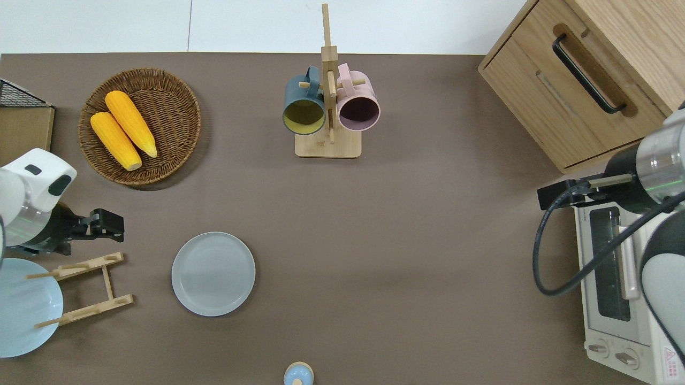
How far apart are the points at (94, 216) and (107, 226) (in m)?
0.025
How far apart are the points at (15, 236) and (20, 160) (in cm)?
10.0
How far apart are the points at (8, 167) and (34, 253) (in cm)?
18.4
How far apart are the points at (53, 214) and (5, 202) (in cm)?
7.9
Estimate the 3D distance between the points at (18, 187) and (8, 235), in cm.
6.0
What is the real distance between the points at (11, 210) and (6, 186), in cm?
2.8
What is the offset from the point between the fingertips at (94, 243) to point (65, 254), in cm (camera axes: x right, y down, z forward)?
-3.9, 1.8, -1.7
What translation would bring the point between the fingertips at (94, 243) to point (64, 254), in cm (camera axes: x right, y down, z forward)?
-4.0, 1.8, -1.7
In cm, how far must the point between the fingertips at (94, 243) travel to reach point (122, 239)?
4.9
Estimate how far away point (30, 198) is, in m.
0.457
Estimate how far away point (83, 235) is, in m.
0.572
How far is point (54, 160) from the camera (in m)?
0.492
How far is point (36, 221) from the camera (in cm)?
46.9
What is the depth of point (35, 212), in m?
0.464
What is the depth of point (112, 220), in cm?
58.7
